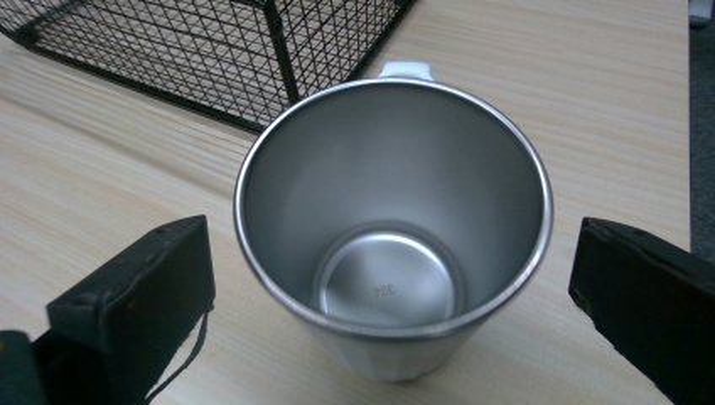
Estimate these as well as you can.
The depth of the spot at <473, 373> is 16.6 centimeters.
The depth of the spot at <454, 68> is 27.7 centimeters.
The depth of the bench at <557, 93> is 25.7 centimeters.
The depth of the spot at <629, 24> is 29.3 centimeters.
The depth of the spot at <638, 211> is 20.4 centimeters.
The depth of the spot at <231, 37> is 31.4 centimeters.
